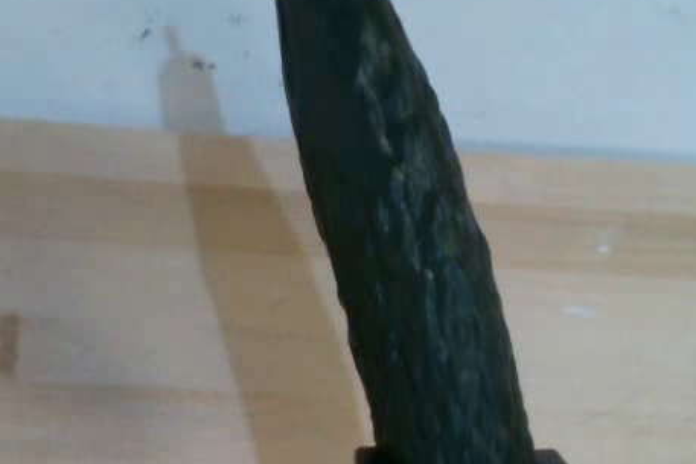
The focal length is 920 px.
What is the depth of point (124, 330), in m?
0.299
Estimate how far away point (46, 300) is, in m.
0.300
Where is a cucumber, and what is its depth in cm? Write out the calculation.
Pixel: (419, 282)
Edges: (347, 327), (496, 287)
Size in the image = sqrt((496 - 347)^2 + (327 - 287)^2) = 154 px
Real size ≈ 2.8 cm
Depth = focal length * real size / size in the image = 920 * 2.8 / 154 = 16.7 cm
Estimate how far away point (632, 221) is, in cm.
32.4
